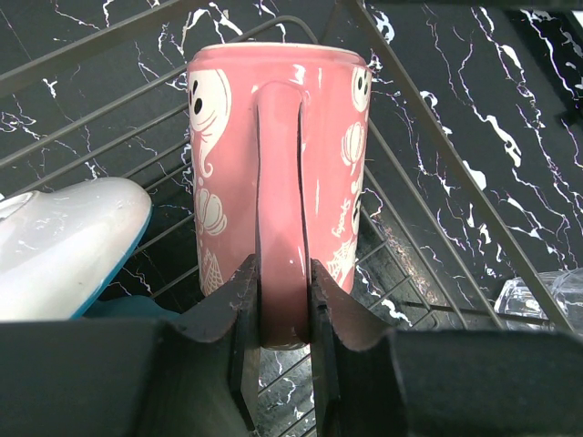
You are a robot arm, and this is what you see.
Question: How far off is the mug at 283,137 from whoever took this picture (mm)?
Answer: Depth: 124 millimeters.

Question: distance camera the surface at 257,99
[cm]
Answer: The surface at 257,99 sits about 13.2 centimeters away.

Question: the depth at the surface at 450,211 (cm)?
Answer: Somewhere near 29.4 centimeters.

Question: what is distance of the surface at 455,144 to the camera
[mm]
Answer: I'd say 304 millimeters.

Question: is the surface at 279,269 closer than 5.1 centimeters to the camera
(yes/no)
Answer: no

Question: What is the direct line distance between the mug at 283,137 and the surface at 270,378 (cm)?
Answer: The distance is about 19.0 centimeters.

